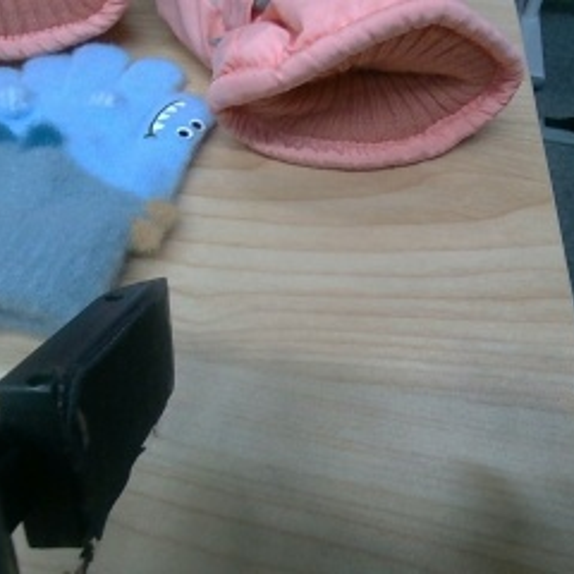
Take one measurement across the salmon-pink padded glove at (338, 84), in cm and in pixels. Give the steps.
Physical size ≈ 9.7 cm
Edge pixels: (211, 84), (517, 84)
Size in pixels = 517 - 211 = 306 px
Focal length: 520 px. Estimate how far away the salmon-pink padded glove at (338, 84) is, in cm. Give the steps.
Distance from the camera = focal length · physical size / size in pixels = 520 · 9.7 / 306 = 16.5 cm
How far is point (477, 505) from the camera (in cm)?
11.1
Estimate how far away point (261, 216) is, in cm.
16.1
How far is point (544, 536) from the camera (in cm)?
10.8
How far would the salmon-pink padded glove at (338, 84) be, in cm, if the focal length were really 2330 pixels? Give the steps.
Distance from the camera = focal length · physical size / size in pixels = 2330 · 9.7 / 306 = 73.9 cm
